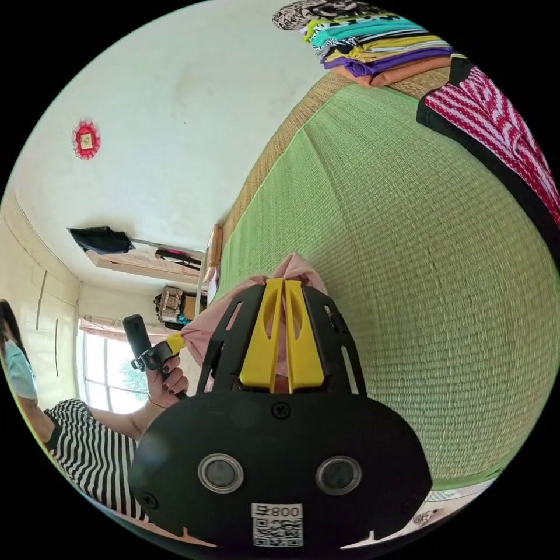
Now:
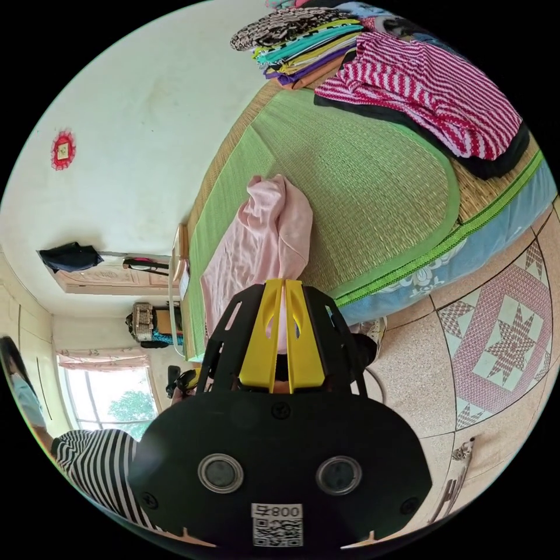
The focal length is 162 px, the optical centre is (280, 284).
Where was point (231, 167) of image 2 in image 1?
[274, 183]
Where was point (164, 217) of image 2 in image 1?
[199, 216]
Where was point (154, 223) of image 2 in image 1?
[189, 220]
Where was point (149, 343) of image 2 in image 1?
[173, 324]
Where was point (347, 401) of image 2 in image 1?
on the gripper
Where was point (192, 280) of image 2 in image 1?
[219, 294]
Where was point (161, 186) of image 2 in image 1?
[196, 185]
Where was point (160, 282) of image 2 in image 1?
[193, 272]
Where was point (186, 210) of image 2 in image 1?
[224, 212]
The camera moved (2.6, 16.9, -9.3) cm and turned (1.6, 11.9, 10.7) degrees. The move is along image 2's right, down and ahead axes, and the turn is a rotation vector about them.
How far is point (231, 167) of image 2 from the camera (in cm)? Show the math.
In image 1: (274, 183)
Lens distortion: too large to triangulate
Estimated depth ≈ 49.6 cm
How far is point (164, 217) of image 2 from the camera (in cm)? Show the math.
In image 1: (199, 216)
Lens distortion: too large to triangulate
Estimated depth ≈ 90.6 cm
